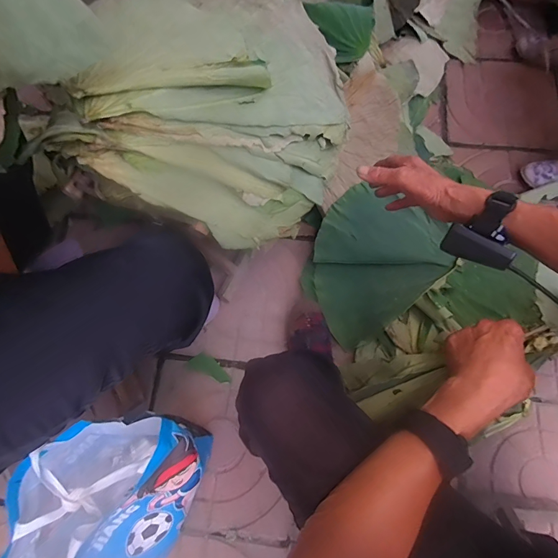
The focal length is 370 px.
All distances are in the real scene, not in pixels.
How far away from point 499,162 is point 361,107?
0.39m

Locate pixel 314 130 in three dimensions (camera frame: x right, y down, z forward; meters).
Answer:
(0.052, -0.217, 0.541)

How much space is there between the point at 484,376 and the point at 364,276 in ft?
1.53

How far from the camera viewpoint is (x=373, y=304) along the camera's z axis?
78.4cm

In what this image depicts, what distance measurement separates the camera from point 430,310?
0.74 m

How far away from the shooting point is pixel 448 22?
1.00m

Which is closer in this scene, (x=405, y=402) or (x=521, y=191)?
(x=405, y=402)

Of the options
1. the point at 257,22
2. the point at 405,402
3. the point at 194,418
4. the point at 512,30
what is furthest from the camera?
the point at 512,30

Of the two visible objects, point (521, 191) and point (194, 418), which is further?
point (521, 191)

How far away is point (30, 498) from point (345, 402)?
0.46 meters

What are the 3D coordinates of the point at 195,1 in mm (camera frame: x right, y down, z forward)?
(-132, -439, 587)

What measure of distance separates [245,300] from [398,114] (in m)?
0.57

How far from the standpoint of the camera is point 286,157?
0.54 meters

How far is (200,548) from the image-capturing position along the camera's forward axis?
0.66 m

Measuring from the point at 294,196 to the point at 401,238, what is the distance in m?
0.31

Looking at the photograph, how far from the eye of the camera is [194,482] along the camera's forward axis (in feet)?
1.94

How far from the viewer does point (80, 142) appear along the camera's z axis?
48.0 cm

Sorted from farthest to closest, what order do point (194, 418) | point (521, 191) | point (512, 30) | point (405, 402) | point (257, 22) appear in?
point (512, 30) → point (521, 191) → point (194, 418) → point (257, 22) → point (405, 402)

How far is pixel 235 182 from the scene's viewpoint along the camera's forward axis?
529mm

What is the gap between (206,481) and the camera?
70.7cm

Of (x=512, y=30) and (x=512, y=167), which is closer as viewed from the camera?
(x=512, y=167)

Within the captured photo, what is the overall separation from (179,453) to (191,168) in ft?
1.33

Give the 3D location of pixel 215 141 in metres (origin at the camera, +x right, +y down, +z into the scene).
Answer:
(-0.086, -0.184, 0.498)
